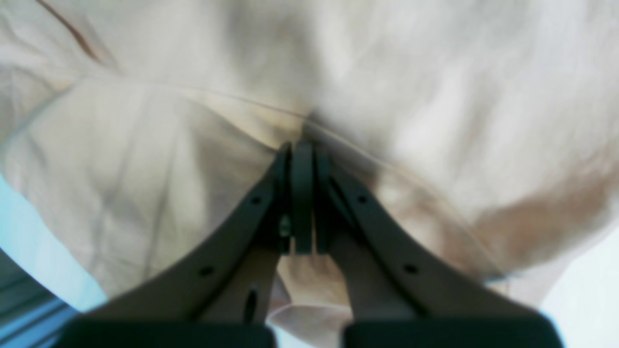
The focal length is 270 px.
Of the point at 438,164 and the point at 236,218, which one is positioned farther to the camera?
the point at 438,164

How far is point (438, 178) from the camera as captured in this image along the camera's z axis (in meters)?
0.114

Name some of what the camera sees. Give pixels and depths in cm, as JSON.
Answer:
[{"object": "cloth", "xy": [145, 168], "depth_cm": 14.7}]

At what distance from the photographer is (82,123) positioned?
14.7 cm

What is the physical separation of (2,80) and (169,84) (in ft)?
0.330

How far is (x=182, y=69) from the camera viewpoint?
130mm

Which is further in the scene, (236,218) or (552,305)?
(552,305)

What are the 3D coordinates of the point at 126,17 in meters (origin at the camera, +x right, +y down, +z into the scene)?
(-0.087, -0.075, 0.125)

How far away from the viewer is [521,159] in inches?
4.20

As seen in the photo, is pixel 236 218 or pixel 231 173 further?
pixel 231 173

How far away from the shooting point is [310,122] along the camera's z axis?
121mm

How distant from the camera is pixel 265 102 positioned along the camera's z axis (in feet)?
0.414

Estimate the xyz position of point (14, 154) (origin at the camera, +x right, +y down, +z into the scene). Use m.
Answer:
(-0.178, -0.012, 0.156)

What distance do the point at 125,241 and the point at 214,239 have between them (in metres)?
0.130

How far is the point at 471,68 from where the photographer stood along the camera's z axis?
10.3cm

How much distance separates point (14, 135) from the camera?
0.505 feet

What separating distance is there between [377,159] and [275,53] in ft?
0.214

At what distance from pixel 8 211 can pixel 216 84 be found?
176 millimetres
